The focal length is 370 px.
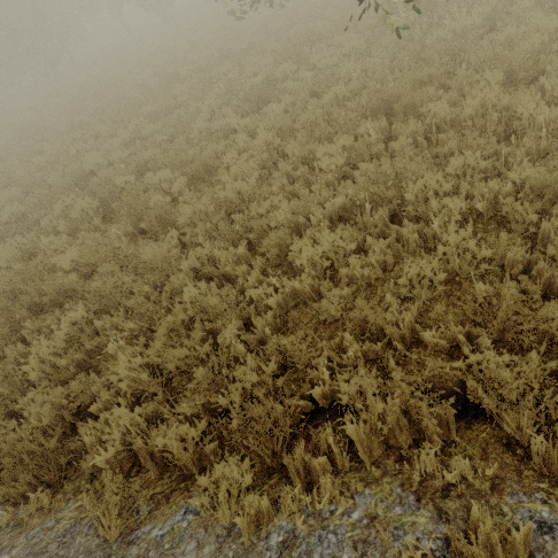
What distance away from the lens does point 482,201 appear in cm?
435

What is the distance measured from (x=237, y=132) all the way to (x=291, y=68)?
252cm

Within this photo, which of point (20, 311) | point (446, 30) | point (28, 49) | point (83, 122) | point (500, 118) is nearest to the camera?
point (500, 118)

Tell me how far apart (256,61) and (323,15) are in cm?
429

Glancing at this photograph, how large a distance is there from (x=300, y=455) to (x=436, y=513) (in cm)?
103

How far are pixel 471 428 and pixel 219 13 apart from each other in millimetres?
25734

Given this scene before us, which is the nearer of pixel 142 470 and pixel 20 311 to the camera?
pixel 142 470

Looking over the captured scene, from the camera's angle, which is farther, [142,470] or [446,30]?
[446,30]

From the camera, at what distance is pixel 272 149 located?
23.5 ft

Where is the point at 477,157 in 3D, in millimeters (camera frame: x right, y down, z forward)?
(2755, -1694, 4826)

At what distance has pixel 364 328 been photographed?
3.97m

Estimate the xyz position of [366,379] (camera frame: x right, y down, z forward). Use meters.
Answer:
(0.71, 0.79, 2.98)

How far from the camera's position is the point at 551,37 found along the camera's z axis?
6.16 metres

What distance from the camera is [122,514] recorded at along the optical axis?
3139 mm

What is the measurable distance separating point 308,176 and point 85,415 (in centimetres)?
463

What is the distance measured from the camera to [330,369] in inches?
147

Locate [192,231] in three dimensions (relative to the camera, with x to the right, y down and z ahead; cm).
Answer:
(-140, -81, 608)

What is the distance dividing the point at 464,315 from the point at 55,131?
1683 cm

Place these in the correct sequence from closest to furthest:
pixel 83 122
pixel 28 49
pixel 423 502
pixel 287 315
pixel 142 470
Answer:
pixel 423 502
pixel 142 470
pixel 287 315
pixel 83 122
pixel 28 49

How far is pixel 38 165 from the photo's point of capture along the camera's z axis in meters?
11.9

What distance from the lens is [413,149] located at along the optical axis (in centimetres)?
568

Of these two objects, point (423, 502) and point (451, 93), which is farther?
point (451, 93)

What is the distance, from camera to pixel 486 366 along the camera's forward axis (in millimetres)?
3004
